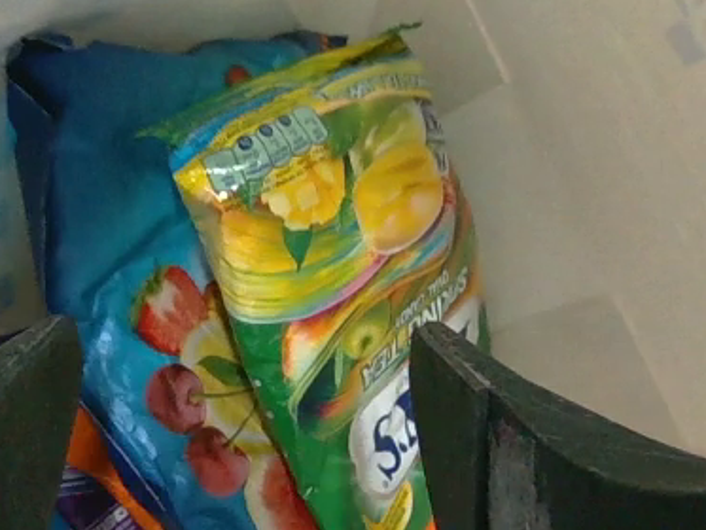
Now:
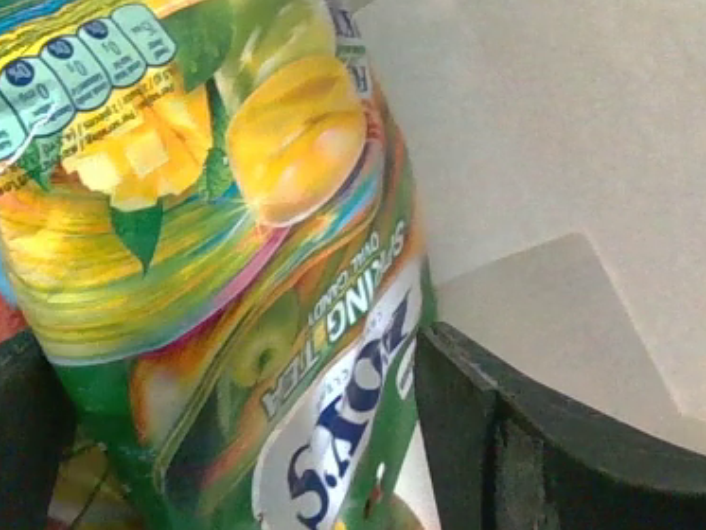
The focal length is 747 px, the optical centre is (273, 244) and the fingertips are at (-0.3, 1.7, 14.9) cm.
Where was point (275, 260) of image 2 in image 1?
[377, 275]
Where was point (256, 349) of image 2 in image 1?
[361, 334]
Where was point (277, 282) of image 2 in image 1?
[377, 291]
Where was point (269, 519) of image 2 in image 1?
[359, 460]
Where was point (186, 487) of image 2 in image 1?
[309, 416]
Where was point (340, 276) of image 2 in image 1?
[419, 297]
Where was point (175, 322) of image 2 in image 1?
[312, 304]
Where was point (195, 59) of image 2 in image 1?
[338, 141]
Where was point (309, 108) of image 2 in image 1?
[406, 178]
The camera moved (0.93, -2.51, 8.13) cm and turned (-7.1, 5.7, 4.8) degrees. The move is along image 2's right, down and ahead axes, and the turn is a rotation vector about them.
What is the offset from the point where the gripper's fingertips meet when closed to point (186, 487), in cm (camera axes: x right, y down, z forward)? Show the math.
In image 1: (309, 416)
Lens distortion: small
With the camera's turn undone = (309, 416) rotated by (7.1, -5.7, -4.8) degrees = (245, 320)
Disparity in y = 320 - 487 = -167 px
Pixels from centre = 320 - 244 = 76 px
Depth = (focal length × move down - pixels from centre × move ahead) / disparity = (747 × (-2.51) - 76 × 8.13) / (-167) = (-1874.97 - 617.88) / (-167) = -2492.85 / (-167) = 14.9 cm
Right of the camera = (x - centre x) × depth / focal length = (186 - 273) × 14.9 / 747 = -1.7 cm
Down from the camera = (y - centre y) × depth / focal length = (487 - 244) × 14.9 / 747 = 4.8 cm
Offset = (right, down, depth) - fingertips = (-1.7, 4.8, 14.9) - (-0.3, 1.7, 14.9) = (-1.4, 3.1, 0.0) cm
If I closed now, would that point be between the fingertips? no
